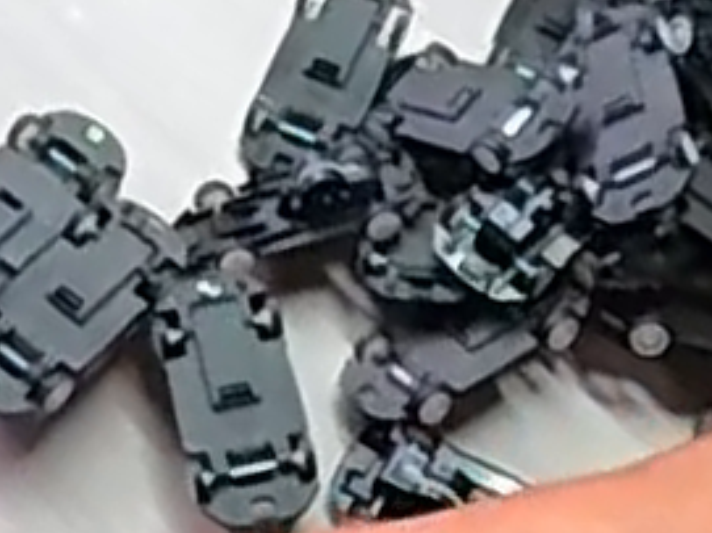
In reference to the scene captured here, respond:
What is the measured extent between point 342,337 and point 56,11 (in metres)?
0.127

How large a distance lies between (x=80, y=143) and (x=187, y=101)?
4.2cm

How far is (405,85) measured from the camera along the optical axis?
45.3cm

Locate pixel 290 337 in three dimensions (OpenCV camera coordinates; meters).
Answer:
(-0.016, 0.018, 0.418)

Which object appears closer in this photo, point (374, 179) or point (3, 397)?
point (3, 397)

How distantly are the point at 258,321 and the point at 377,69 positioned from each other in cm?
8.8

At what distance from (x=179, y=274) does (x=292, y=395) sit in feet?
0.135

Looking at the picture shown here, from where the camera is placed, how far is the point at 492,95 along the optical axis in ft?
1.434

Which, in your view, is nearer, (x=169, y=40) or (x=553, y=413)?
(x=553, y=413)

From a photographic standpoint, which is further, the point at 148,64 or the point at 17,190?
the point at 148,64

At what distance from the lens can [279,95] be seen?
0.450 metres

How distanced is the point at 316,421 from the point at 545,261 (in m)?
0.070

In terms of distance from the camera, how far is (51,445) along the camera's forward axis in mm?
404

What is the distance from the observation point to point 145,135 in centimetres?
44.4

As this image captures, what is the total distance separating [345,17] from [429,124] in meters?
0.042

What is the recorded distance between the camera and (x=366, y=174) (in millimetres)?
426

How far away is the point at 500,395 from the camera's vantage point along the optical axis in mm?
420

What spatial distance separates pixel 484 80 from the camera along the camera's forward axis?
44.2 cm

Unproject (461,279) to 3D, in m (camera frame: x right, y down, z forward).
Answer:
(0.026, 0.003, 0.414)

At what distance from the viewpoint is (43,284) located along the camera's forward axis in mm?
403

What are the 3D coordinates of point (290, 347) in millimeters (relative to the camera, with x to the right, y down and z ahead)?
(-16, 20, 415)
